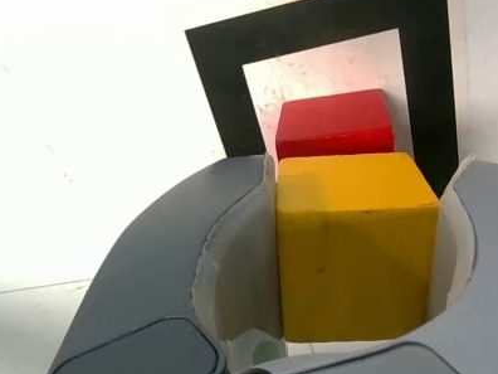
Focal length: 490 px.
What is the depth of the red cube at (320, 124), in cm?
17.3
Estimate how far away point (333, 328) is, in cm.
12.1
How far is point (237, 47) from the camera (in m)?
0.192
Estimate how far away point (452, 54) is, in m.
0.187
